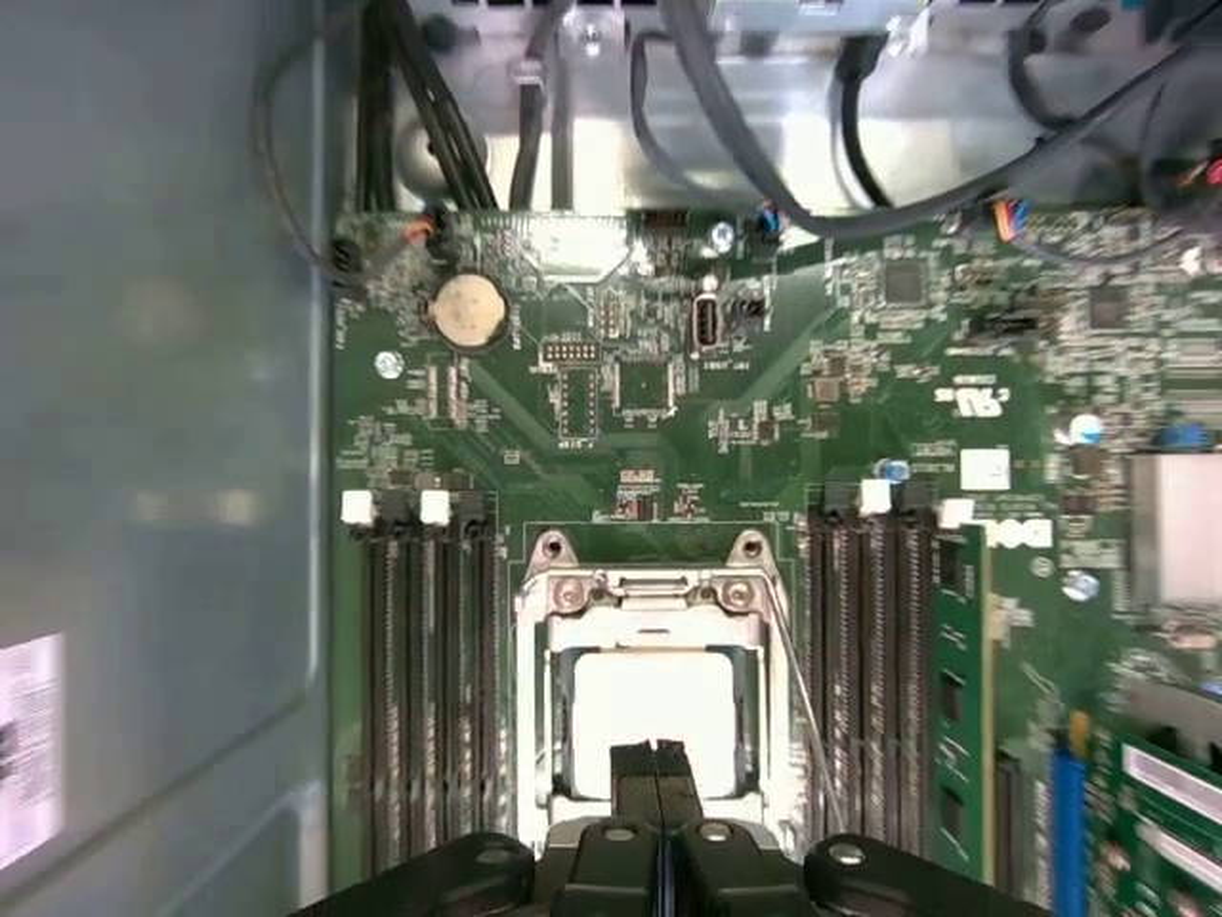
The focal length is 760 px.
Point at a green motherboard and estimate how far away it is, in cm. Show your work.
Position in the image: (919, 409)
Endpoints: (332, 545), (1132, 565)
Apparent span = sqrt((1132 - 332)^2 + (565 - 545)^2) = 800 px
Physical span ≈ 22.6 cm
Distance from the camera = focal length * physical span / apparent span = 760 * 22.6 / 800 = 21.5 cm
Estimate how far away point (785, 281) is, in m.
0.215
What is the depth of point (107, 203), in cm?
12.4
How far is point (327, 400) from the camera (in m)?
0.213
